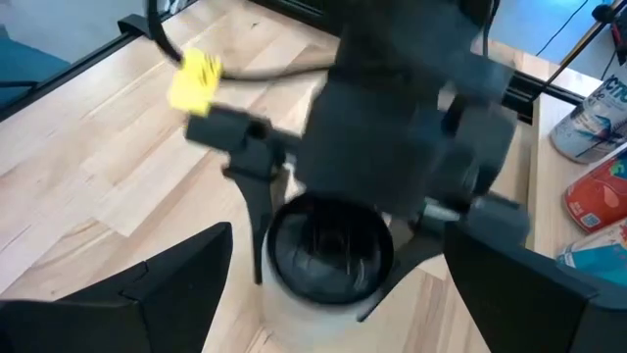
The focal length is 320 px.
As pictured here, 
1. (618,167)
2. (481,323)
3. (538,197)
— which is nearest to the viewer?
(481,323)

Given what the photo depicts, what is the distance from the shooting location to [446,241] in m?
0.10

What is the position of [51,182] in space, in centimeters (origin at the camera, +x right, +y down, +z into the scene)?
(-24.4, 0.5, 29.6)

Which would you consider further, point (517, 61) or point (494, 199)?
point (517, 61)

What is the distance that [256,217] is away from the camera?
181 mm

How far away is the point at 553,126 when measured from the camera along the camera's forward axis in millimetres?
383

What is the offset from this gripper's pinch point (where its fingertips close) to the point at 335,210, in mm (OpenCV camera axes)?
(2, -1, 59)

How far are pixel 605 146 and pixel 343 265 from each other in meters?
0.34

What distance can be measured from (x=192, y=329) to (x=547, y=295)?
0.08 meters

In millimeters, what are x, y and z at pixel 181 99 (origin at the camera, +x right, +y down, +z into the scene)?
(-52, -31, 128)

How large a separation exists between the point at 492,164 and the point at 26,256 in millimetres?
337

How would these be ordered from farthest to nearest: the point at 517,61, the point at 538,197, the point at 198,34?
the point at 517,61 → the point at 198,34 → the point at 538,197

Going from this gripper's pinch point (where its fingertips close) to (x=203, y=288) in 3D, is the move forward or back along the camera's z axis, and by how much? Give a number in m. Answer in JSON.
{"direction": "back", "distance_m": 0.025}

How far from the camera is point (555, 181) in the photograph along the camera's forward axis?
33.1 centimetres

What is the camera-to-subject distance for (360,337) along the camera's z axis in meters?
0.26

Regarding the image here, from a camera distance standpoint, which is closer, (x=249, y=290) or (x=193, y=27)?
(x=249, y=290)

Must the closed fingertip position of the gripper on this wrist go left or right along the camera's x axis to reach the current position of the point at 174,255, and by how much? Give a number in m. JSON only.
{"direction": "left", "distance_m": 0.044}

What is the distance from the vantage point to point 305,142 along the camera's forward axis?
11.0 centimetres

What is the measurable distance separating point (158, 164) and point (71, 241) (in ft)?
0.33

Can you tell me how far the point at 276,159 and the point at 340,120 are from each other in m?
0.08

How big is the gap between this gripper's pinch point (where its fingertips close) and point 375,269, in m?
0.06

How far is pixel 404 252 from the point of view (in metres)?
0.17

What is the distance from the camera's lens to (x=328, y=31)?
50.5 cm

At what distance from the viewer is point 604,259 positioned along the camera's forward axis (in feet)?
0.76

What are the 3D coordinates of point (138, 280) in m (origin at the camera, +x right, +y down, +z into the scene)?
(-0.036, 0.021, 0.065)

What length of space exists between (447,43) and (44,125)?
0.40 metres

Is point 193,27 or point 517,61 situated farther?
point 517,61
